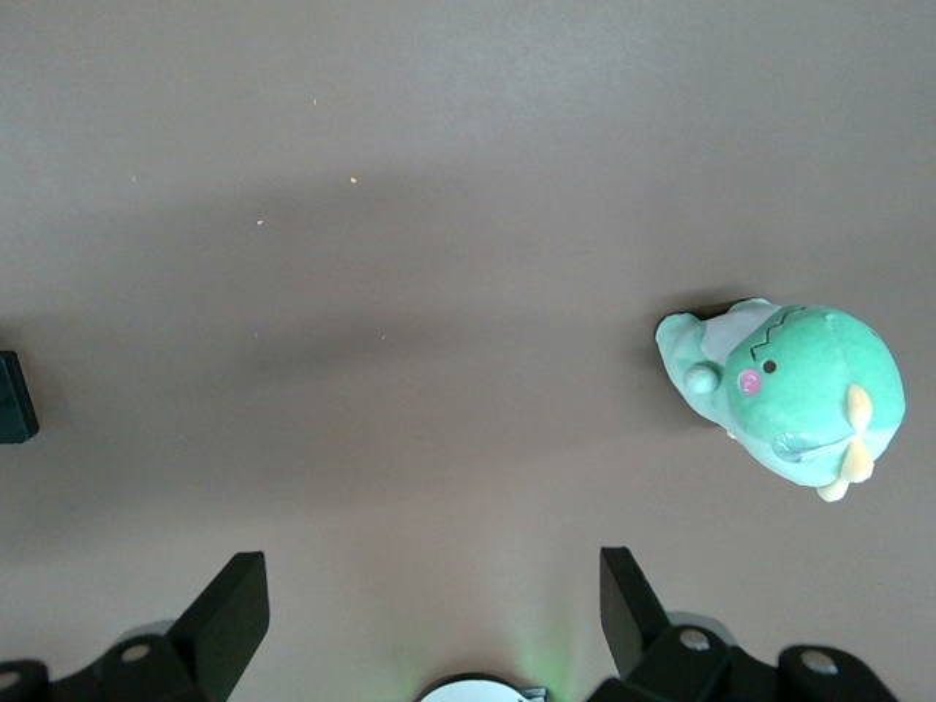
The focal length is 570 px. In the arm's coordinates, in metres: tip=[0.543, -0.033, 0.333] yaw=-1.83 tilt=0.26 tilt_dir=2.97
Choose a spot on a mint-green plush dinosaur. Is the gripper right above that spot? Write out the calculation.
Mint-green plush dinosaur: at (796, 391)
Where the gripper would land: (444, 277)
Offset right in the image ≈ 0.219 m
Offset up in the image ≈ -0.036 m
Image right, in the arm's axes = (cos(yaw), sin(yaw)) = (cos(-1.83), sin(-1.83)) = (-0.256, -0.967)
Image up, in the arm's axes = (-sin(yaw), cos(yaw)) = (0.967, -0.256)
Move = offset right × image right + offset up × image up = 0.219 × (-0.256, -0.967) + (-0.036) × (0.967, -0.256) = (-0.091, -0.203) m
New position = tip + move = (0.543, -0.033) + (-0.091, -0.203) = (0.452, -0.236) m
Distance to move = √((-0.091)² + (-0.203)²) = 0.222 m
Lined up (within 0.02 m)? 0.222 ≥ 0.02, so no
